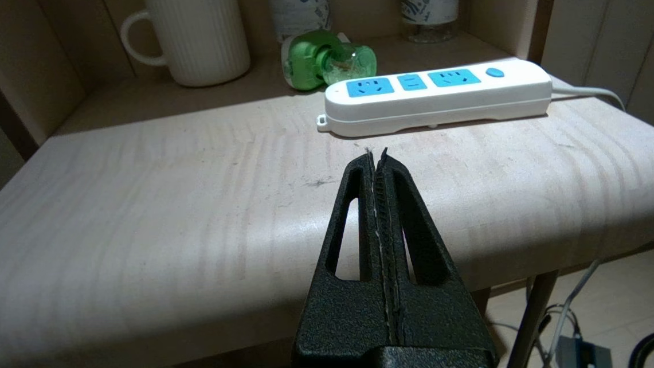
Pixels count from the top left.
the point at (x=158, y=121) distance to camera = 13 inches.
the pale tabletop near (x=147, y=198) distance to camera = 10 inches.
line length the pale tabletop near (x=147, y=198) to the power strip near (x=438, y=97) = 8 inches.
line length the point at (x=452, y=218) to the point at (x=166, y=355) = 7 inches.
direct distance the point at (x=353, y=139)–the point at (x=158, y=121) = 7 inches.
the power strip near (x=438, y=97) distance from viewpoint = 10 inches.
